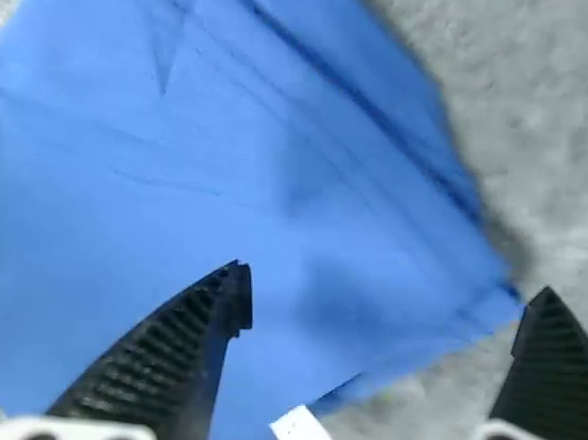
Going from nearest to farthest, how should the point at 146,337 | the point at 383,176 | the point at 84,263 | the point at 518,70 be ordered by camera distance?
1. the point at 146,337
2. the point at 518,70
3. the point at 383,176
4. the point at 84,263

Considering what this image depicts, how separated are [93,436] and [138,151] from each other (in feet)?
0.373

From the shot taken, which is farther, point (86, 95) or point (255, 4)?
point (86, 95)

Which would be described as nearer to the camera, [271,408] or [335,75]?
[335,75]

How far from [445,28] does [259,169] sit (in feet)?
0.227

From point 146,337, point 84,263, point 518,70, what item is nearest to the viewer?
point 146,337

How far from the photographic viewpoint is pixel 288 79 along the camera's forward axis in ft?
0.482

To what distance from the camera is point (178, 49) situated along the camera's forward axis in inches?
5.98

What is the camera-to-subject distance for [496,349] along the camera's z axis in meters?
0.163

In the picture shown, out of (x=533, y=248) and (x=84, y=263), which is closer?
(x=533, y=248)

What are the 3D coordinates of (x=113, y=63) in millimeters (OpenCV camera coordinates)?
(-60, -52, 159)

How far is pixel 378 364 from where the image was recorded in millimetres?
178

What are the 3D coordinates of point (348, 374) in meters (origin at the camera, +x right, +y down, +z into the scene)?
(0.020, 0.058, 0.183)

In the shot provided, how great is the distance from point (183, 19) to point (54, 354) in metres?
0.160

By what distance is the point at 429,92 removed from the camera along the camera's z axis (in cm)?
14.0

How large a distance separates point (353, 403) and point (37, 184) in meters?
0.147

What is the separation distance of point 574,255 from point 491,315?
0.032 m

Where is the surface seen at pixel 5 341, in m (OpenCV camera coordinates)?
(-0.133, 0.056, 0.223)

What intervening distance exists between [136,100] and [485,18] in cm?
10.9

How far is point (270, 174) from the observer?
0.160 meters

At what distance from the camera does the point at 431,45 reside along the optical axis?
134 mm

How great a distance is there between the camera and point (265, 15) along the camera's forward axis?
0.142m

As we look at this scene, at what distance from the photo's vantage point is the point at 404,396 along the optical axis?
17.9 cm
